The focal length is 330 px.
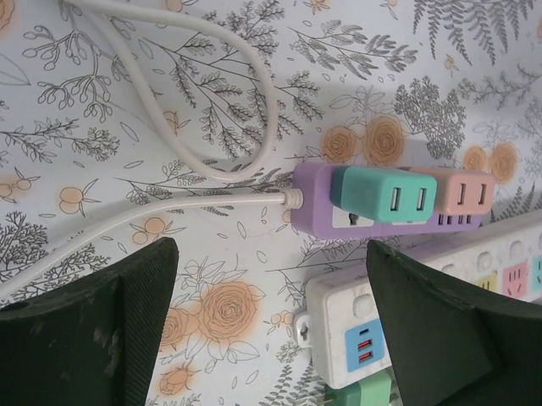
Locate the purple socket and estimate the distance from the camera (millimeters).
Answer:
(312,207), 211 millimeters

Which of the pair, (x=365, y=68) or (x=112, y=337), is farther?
(x=365, y=68)

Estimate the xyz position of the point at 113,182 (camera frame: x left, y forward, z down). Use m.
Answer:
(0.089, 0.190, -0.012)

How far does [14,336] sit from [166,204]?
5.86 inches

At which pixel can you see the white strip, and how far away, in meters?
[334, 318], 0.225 meters

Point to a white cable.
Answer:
(171,204)

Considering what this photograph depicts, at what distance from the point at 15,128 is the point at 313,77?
18.0cm

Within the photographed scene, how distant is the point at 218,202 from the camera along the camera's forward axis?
0.213 m

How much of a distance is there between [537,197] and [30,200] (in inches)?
17.45

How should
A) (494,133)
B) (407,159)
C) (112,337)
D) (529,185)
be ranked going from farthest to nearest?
(529,185) > (494,133) > (407,159) > (112,337)

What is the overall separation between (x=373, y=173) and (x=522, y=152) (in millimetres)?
250

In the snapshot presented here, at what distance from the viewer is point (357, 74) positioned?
242 mm

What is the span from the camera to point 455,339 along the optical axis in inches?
3.03

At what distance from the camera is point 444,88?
276 millimetres

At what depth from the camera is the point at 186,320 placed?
218 millimetres

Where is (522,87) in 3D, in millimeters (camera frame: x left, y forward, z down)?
(-242, 313, -111)

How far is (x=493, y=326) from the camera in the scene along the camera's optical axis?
6.4 centimetres

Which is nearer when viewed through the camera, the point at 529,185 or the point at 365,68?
the point at 365,68

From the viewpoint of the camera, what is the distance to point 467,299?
79 mm

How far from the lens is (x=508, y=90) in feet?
1.004
